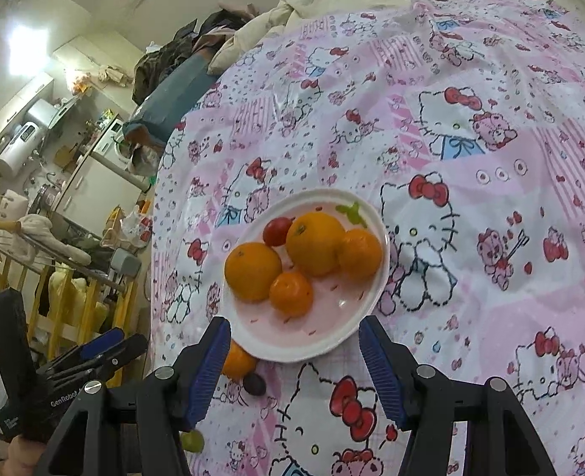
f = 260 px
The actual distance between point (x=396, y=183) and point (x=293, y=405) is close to 24 cm.
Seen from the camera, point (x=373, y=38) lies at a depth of 36 cm.
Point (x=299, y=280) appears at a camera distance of 24 cm.
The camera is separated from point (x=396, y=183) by 26 cm.
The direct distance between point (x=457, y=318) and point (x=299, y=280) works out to 15 cm.
